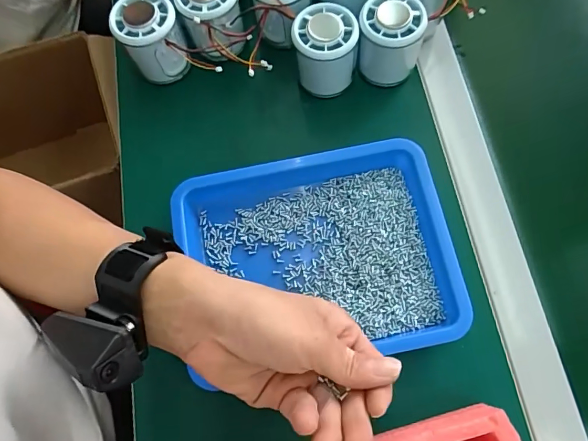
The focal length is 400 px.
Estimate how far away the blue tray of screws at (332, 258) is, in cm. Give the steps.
Opposite edges: (179, 246), (454, 246)
Actual size ≈ 22.6 cm
Apparent size = 454 - 179 = 275 px
Depth = focal length × actual size / apparent size = 400 × 22.6 / 275 = 32.9 cm
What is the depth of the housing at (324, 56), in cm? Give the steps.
Opposite edges: (324, 2), (324, 98)
Actual size ≈ 8.9 cm
Apparent size = 98 - 2 = 96 px
Depth = focal length × actual size / apparent size = 400 × 8.9 / 96 = 37.1 cm
